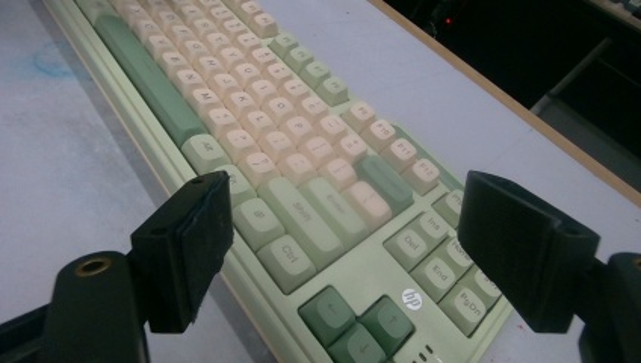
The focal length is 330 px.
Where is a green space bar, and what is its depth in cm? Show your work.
Location: (177, 117)
Opposite edges: (136, 86), (161, 68)
Size in the image = sqrt((161 - 136)^2 + (86 - 68)^2) = 31 px
True size ≈ 1.8 cm
Depth = focal length * true size / size in the image = 330 * 1.8 / 31 = 19.2 cm
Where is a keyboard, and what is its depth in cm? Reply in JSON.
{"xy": [359, 285], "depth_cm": 15.1}
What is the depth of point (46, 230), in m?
0.145
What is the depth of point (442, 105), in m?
0.345
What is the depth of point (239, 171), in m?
0.165
